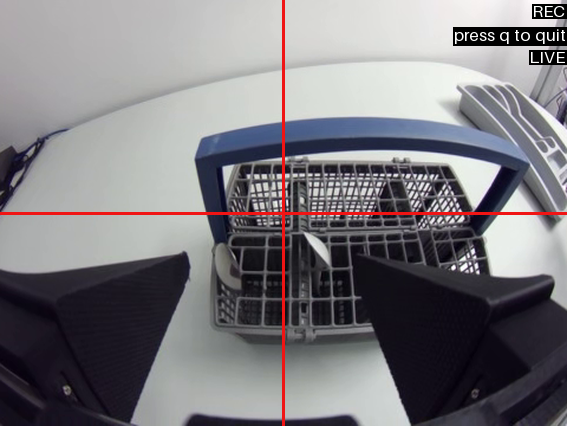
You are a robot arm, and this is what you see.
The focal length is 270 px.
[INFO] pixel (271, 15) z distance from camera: 463 millimetres
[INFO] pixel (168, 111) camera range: 496 millimetres
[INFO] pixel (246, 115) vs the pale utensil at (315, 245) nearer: The pale utensil at (315, 245)
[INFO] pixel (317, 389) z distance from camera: 230 millimetres
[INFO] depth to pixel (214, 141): 127 millimetres
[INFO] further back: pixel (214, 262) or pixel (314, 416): Pixel (314, 416)
